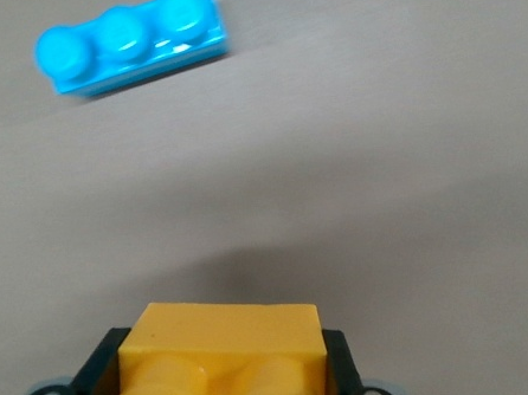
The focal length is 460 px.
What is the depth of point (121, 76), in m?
0.25
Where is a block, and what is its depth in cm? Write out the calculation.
Position in the image: (134, 44)
Edge pixels: (42, 71), (220, 14)
Size in pixels = √((220 − 42)² + (71 − 14)²) = 187 px
True size ≈ 9.5 cm
Distance = focal length × true size ÷ size in pixels = 460 × 9.5 ÷ 187 = 23.4 cm
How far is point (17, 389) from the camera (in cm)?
30.1
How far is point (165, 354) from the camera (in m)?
0.14
